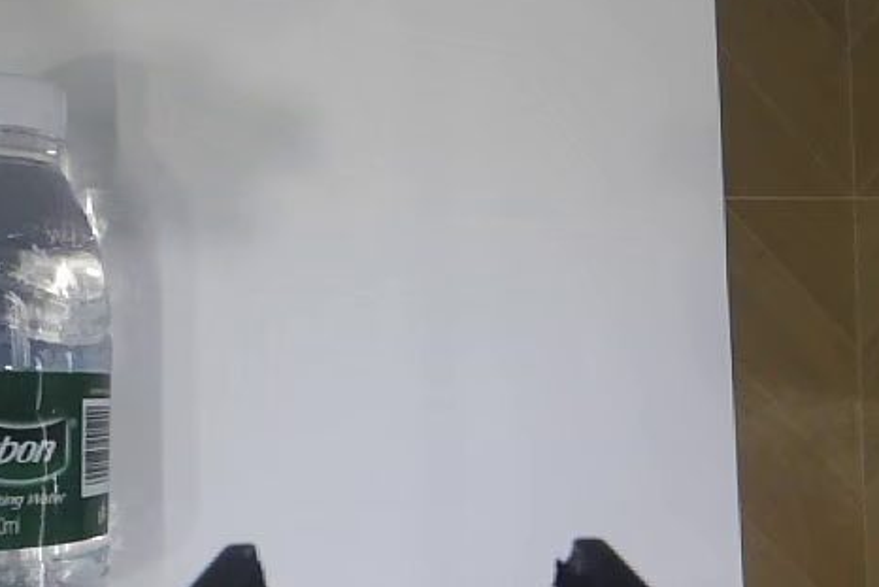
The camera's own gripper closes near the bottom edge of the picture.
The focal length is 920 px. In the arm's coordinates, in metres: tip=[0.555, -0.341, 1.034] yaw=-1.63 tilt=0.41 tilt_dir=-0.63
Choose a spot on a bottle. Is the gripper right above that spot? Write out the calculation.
Bottle: at (10, 344)
Where the gripper would land: (254, 388)
Gap right in the picture ~ -0.076 m
Gap up in the picture ~ 0.022 m
Picture right, in the arm's axes = (cos(yaw), sin(yaw)) = (cos(-1.63), sin(-1.63)) = (-0.059, -0.998)
Picture up, in the arm's axes = (-sin(yaw), cos(yaw)) = (0.998, -0.059)
Move = gap right * picture right + gap up * picture up = -0.076 * (-0.059, -0.998) + 0.022 * (0.998, -0.059) = (0.026, 0.075) m
Goal = tip + move = (0.555, -0.341) + (0.026, 0.075) = (0.581, -0.266) m
Length of the move = sqrt(0.026**2 + 0.075**2) = 0.079 m
Lined up (within 0.02 m)? 0.079 >= 0.02, so no
